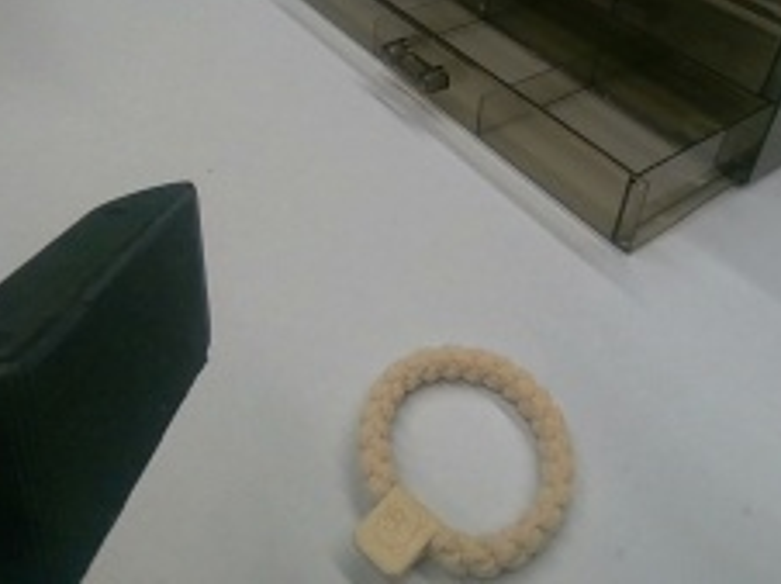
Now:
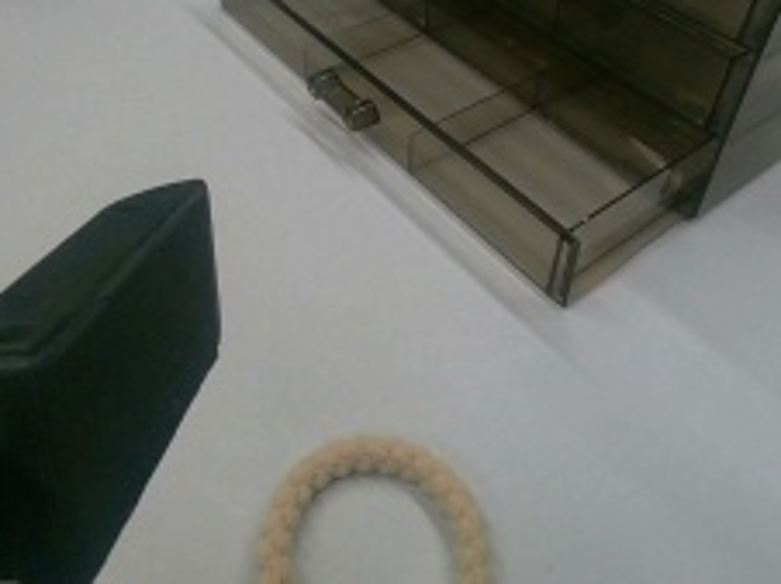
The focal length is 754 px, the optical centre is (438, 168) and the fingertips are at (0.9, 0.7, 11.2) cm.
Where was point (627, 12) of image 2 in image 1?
out of view
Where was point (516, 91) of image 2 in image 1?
[573, 69]
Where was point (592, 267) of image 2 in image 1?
[654, 219]
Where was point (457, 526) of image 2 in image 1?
[541, 425]
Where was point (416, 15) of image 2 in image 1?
[475, 2]
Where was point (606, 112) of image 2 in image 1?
[660, 89]
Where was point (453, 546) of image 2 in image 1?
[537, 443]
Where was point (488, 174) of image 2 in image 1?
[564, 126]
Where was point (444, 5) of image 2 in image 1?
out of view
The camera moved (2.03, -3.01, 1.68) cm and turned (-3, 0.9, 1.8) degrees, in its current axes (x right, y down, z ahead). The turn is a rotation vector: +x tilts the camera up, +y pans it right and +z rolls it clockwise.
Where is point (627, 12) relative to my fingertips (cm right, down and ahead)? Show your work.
Match in image 1: out of view, so can't triangulate
Estimated depth: about 25.7 cm
Right of the camera = (x - centre x) * depth / focal length = (627 - 438) * 25.7 / 754 = 6.4 cm
Down from the camera = (y - centre y) * depth / focal length = (12 - 168) * 25.7 / 754 = -5.3 cm
From the fingertips = (right, down, depth) - fingertips = (6.4, -5.3, 25.7) - (0.9, 0.7, 11.2) = (5.5, -6.0, 14.5) cm
Between the fingers? no
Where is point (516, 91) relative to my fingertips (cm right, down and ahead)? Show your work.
Match in image 1: (573, 69)
Lens distortion: small
Corrected for the turn = (573, 69) rotated by (3, -0.9, -1.8) degrees = (558, 25)
Disparity in y = 25 - 91 = -66 px
Pixels from centre = 25 - 168 = -143 px
Depth = (focal length * move down - pixels from centre * move ahead) / disparity = (754 * (-3.01) - (-143) * 1.68) / (-66) = (-2269.54 - (-240.24)) / (-66) = -2029.3 / (-66) = 30.7 cm
Right of the camera = (x - centre x) * depth / focal length = (516 - 438) * 30.7 / 754 = 3.2 cm
Down from the camera = (y - centre y) * depth / focal length = (91 - 168) * 30.7 / 754 = -3.1 cm
From the fingertips = (right, down, depth) - fingertips = (3.2, -3.1, 30.7) - (0.9, 0.7, 11.2) = (2.3, -3.8, 19.5) cm
Between the fingers? no
